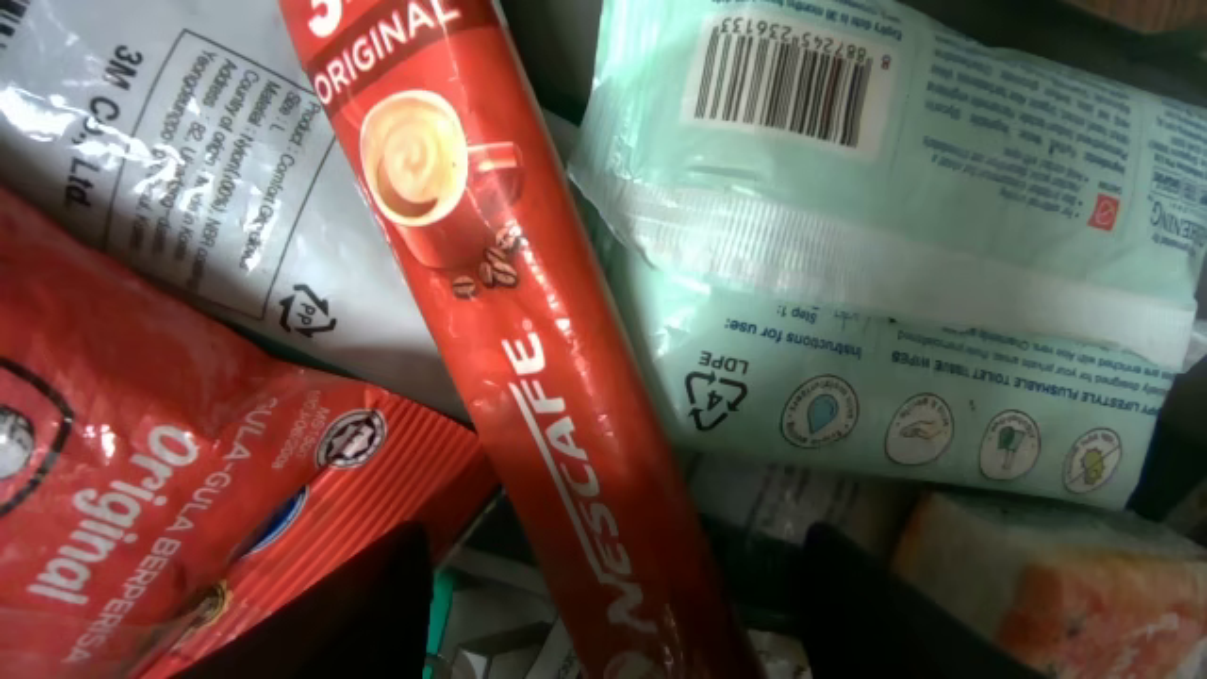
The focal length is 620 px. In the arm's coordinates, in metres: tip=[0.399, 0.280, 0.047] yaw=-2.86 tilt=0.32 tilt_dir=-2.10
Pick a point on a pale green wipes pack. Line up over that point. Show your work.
Pale green wipes pack: at (843, 161)
Spot straight below the gripper: (602, 556)
Gap right in the picture ≈ 0.033 m
Gap up in the picture ≈ 0.060 m
Picture right, in the arm's axes = (cos(yaw), sin(yaw)) = (cos(-2.86), sin(-2.86)) = (-0.961, -0.278)
Picture up, in the arm's axes = (-sin(yaw), cos(yaw)) = (0.278, -0.961)
Move = gap right × picture right + gap up × picture up = 0.033 × (-0.961, -0.278) + 0.060 × (0.278, -0.961) = (-0.015, -0.067) m
Goal = tip + move = (0.399, 0.280) + (-0.015, -0.067) = (0.384, 0.213) m
Length of the move = √((-0.015)² + (-0.067)²) = 0.069 m
Lined up to begin with (within 0.02 m)? 0.069 ≥ 0.02, so no
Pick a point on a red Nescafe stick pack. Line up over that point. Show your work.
Red Nescafe stick pack: at (421, 87)
Spot straight below the gripper: (602, 556)
Gap right in the picture ≈ -0.023 m
Gap up in the picture ≈ 0.067 m
Picture right, in the arm's axes = (cos(yaw), sin(yaw)) = (cos(-2.86), sin(-2.86)) = (-0.961, -0.278)
Picture up, in the arm's axes = (-sin(yaw), cos(yaw)) = (0.278, -0.961)
Move = gap right × picture right + gap up × picture up = -0.023 × (-0.961, -0.278) + 0.067 × (0.278, -0.961) = (0.041, -0.058) m
Goal = tip + move = (0.399, 0.280) + (0.041, -0.058) = (0.440, 0.222) m
Length of the move = √(0.041² + (-0.058)²) = 0.071 m
Lined up to begin with (within 0.02 m)? 0.071 ≥ 0.02, so no
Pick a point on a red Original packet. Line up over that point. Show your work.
Red Original packet: at (170, 432)
Spot straight below the gripper: (602, 556)
Gap right in the picture ≈ -0.053 m
Gap up in the picture ≈ 0.028 m
Picture right, in the arm's axes = (cos(yaw), sin(yaw)) = (cos(-2.86), sin(-2.86)) = (-0.961, -0.278)
Picture up, in the arm's axes = (-sin(yaw), cos(yaw)) = (0.278, -0.961)
Move = gap right × picture right + gap up × picture up = -0.053 × (-0.961, -0.278) + 0.028 × (0.278, -0.961) = (0.059, -0.012) m
Goal = tip + move = (0.399, 0.280) + (0.059, -0.012) = (0.458, 0.268) m
Length of the move = √(0.059² + (-0.012)²) = 0.060 m
Lined up to begin with (within 0.02 m)? 0.060 ≥ 0.02, so no
